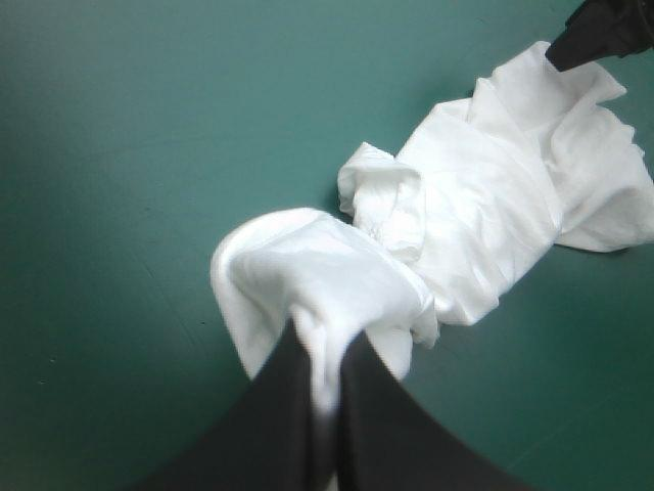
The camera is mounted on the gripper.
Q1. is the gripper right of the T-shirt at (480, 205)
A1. no

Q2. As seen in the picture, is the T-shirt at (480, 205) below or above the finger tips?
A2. The T-shirt at (480, 205) appears above the finger tips in the picture.

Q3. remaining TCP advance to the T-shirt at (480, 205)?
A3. Looks like 220 millimetres.

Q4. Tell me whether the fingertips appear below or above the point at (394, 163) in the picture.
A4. In the picture, the fingertips are below the point at (394, 163).

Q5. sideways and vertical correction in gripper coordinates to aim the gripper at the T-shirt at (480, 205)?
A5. Move the gripper 107 millimetres to the right and 39 millimetres down.

